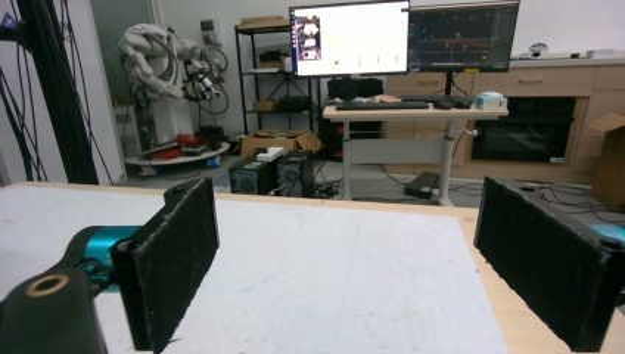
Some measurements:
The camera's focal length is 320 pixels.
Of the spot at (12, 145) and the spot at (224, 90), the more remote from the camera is the spot at (224, 90).
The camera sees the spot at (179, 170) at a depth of 3.00 m.
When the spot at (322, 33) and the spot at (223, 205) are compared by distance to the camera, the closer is the spot at (223, 205).
